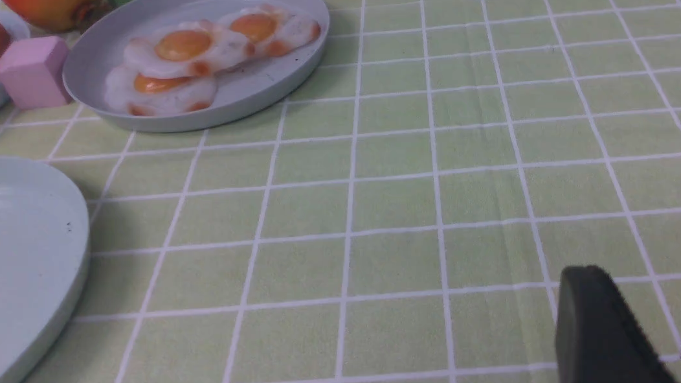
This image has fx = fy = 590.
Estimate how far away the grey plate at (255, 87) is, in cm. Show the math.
True span ≈ 18.2 cm
Opposite edges: (65, 86), (328, 24)
Span in the image = √((328 − 65)² + (86 − 24)²) = 270 px
Depth = focal length × true span / span in the image = 590 × 18.2 / 270 = 39.8 cm
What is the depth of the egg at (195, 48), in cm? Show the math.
True span ≈ 8.9 cm
Opposite edges: (123, 53), (252, 45)
Span in the image = √((252 − 123)² + (53 − 45)²) = 129 px
Depth = focal length × true span / span in the image = 590 × 8.9 / 129 = 40.7 cm
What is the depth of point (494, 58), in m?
0.409
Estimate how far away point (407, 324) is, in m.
0.263
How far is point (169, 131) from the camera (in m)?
0.374
